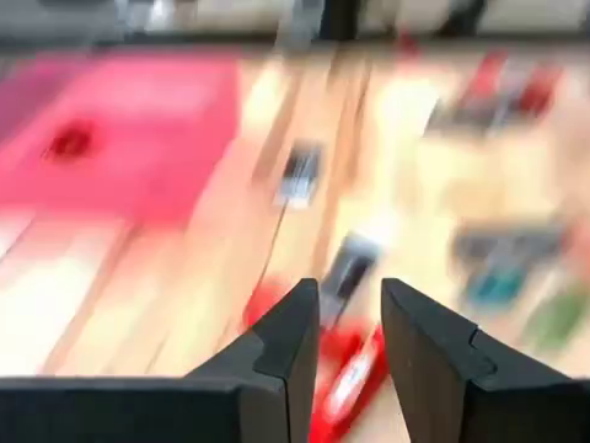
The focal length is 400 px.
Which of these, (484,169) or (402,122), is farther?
(402,122)

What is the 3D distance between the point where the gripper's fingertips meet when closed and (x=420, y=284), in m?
0.185

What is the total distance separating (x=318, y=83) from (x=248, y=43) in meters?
0.149

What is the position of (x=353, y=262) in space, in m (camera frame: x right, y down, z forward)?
(0.042, 0.029, 0.283)

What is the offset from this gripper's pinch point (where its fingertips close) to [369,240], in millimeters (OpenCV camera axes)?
(43, -5, 201)

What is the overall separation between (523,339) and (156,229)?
288 mm

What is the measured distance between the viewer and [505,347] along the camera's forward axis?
0.065 metres

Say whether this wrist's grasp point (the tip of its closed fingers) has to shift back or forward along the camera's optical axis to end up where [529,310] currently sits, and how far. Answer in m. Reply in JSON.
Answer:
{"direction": "forward", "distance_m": 0.142}

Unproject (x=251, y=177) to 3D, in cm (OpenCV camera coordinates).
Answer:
(-4.1, -4.1, 38.1)

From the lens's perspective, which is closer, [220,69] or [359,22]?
[220,69]

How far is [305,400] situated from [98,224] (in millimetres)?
333

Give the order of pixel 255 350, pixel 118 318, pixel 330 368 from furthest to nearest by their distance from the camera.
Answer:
pixel 118 318 → pixel 330 368 → pixel 255 350

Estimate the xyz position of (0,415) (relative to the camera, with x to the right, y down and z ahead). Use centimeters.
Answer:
(-2.6, 1.7, 3.7)

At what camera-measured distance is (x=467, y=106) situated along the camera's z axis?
42.4 cm

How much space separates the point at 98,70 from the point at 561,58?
0.552 metres

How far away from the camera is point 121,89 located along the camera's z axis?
1.533ft

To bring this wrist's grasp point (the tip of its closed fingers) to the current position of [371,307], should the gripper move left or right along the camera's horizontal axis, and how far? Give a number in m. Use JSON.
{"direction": "right", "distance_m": 0.037}

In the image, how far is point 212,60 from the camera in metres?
0.413

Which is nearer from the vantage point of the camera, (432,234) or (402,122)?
(432,234)

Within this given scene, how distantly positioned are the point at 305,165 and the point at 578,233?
0.758 ft

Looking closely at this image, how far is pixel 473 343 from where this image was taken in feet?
0.219

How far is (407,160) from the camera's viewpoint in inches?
14.69

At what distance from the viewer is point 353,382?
8.44 inches

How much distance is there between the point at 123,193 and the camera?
1.070ft

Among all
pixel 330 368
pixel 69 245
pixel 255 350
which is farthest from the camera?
pixel 69 245

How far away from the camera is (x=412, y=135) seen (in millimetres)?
398

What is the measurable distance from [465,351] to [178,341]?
0.238m
